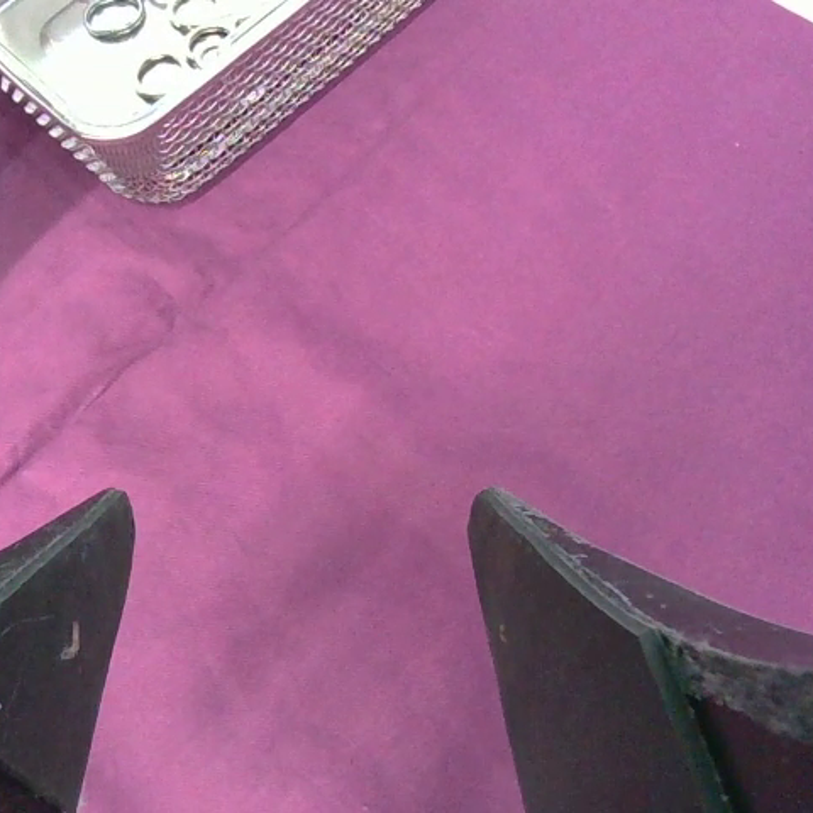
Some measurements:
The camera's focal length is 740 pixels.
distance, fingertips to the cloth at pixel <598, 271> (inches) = 8.9
